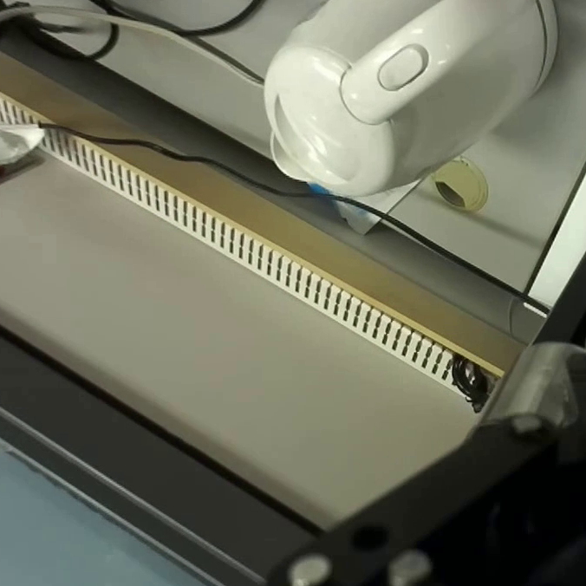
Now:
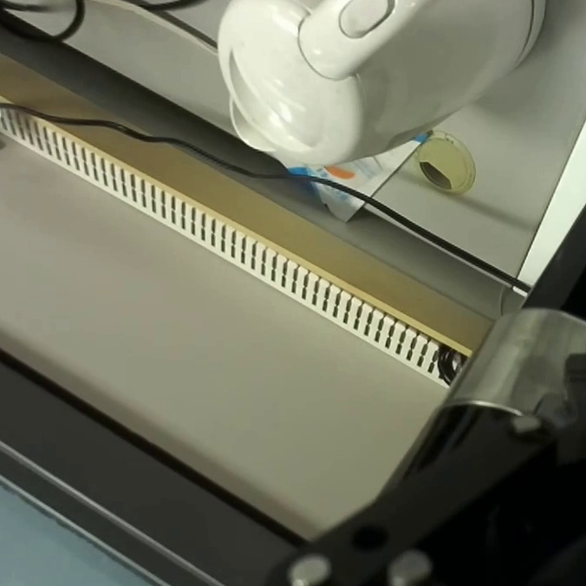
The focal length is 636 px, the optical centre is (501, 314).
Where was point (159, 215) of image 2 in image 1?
[189, 228]
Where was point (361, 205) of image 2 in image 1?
[378, 220]
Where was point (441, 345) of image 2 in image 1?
[455, 354]
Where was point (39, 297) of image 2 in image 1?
[80, 306]
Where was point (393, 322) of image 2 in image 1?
[409, 333]
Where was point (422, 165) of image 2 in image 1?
[438, 184]
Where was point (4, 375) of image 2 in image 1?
[52, 380]
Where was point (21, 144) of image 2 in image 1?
[59, 159]
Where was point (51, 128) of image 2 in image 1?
[89, 146]
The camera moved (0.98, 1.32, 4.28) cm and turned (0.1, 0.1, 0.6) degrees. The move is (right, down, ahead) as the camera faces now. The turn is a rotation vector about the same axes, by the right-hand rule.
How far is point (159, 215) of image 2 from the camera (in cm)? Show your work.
Match in image 1: (189, 228)
Lens distortion: small
With the camera's turn undone = (189, 228) rotated by (-0.1, -0.1, -0.6) degrees = (187, 232)
Disparity in x = 187 - 159 = 28 px
Pixels from centre = 187 - 501 = -314 px
Depth = (focal length × move right - pixels from centre × move ahead) / disparity = (636 × 0.98 - (-314) × 4.28) / 28 = (623.28 - (-1343.92)) / 28 = 1967.2 / 28 = 70.3 cm
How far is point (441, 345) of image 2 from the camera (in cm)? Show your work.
Match in image 1: (455, 354)
Lens distortion: small
With the camera's turn undone = (455, 354) rotated by (-0.1, -0.1, -0.6) degrees = (454, 356)
Disparity in x = 454 - 441 = 13 px
Pixels from centre = 454 - 501 = -47 px
Depth = (focal length × move right - pixels from centre × move ahead) / disparity = (636 × 0.98 - (-47) × 4.28) / 13 = (623.28 - (-201.16)) / 13 = 824.44 / 13 = 63.4 cm
